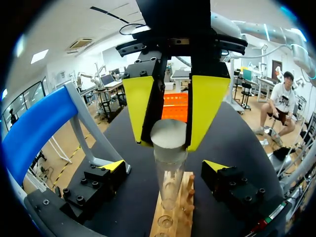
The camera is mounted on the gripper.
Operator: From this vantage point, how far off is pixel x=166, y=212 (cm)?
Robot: 15.6
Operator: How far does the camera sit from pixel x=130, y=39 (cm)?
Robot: 363.2
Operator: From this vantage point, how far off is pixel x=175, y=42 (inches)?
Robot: 3.2
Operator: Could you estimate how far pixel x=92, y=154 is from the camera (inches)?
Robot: 11.1
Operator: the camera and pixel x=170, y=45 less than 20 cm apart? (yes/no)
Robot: yes
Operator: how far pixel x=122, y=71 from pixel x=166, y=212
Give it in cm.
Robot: 602.7
